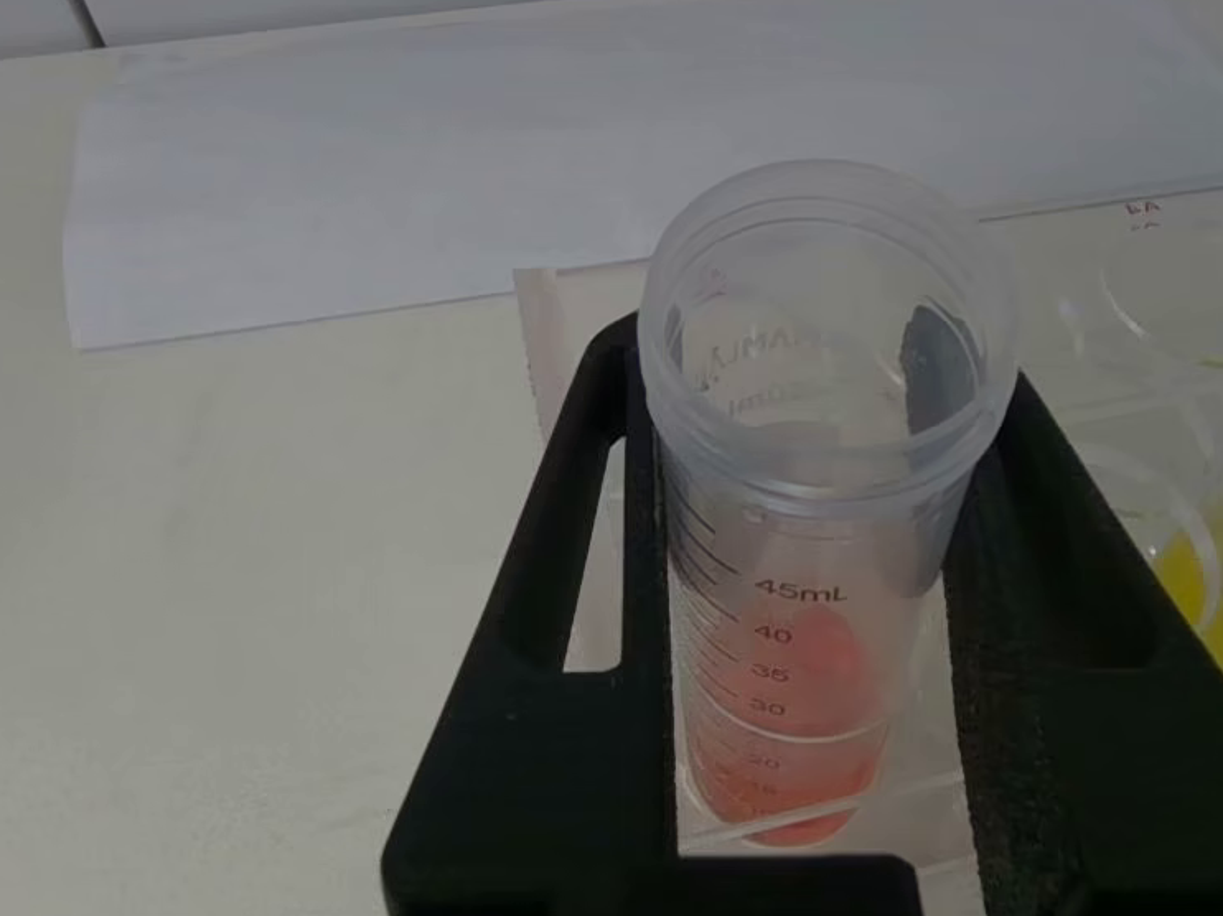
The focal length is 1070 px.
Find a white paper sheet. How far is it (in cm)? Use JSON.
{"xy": [323, 178], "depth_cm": 26.6}
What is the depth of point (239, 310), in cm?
24.2
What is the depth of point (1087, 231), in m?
0.27
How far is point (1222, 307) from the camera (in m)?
0.26
